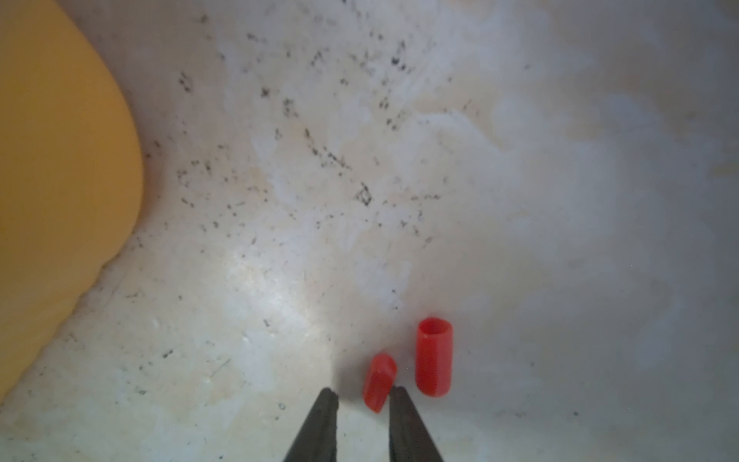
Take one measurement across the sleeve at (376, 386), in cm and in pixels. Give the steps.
Physical span ~ 1.9 cm
Edge pixels: (369, 407), (388, 355)
Span in pixels = sqrt((388 - 369)**2 + (407 - 355)**2) = 55 px
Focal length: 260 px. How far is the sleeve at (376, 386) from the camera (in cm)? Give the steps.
Depth = focal length * physical span / span in pixels = 260 * 1.9 / 55 = 9.0 cm
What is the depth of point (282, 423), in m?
0.108
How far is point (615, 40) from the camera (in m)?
0.066
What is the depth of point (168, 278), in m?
0.095
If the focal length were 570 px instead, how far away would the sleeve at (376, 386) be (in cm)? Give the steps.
Depth = focal length * physical span / span in pixels = 570 * 1.9 / 55 = 19.7 cm
